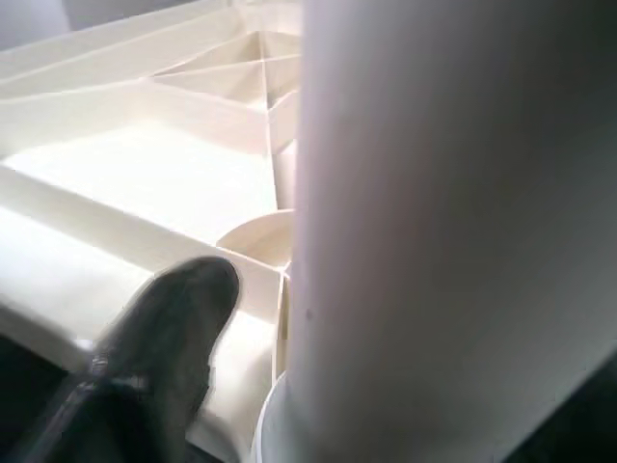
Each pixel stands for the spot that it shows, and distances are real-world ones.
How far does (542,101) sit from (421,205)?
0.017 metres

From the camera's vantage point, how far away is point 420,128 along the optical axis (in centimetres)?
4.5

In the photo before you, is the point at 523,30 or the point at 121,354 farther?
the point at 121,354

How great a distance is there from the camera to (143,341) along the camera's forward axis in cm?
6.0

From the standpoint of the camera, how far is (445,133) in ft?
0.146

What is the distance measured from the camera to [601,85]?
39mm

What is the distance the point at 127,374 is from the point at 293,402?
3.1 cm

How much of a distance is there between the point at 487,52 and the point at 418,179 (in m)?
0.015

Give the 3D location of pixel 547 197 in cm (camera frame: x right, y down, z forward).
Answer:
(2.9, -0.4, 4.7)

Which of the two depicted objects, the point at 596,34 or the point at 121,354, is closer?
the point at 596,34

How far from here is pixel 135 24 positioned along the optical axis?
0.335 m

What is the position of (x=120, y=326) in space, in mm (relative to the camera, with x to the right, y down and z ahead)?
(-32, 17, 65)

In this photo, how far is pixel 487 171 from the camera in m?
0.046

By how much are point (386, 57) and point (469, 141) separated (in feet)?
0.061

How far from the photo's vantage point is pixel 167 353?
6.2cm

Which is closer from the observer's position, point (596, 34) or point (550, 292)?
point (596, 34)

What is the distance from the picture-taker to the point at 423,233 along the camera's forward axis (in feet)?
0.167

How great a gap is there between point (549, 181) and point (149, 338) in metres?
0.060

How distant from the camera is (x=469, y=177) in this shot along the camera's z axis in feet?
0.152

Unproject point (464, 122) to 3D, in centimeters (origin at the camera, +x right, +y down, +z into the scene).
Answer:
(1.8, -1.2, 4.4)
